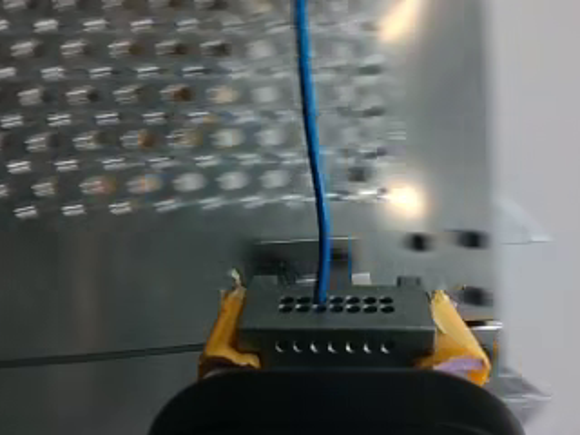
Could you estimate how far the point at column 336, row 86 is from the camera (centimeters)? approx. 26.3 cm
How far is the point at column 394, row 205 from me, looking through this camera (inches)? approx. 10.6 in
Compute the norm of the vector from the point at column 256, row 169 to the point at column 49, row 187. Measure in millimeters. approx. 92 mm
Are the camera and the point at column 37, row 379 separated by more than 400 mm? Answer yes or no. no
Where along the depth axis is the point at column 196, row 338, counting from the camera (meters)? approx. 0.265 m
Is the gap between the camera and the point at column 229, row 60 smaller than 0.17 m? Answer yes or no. no
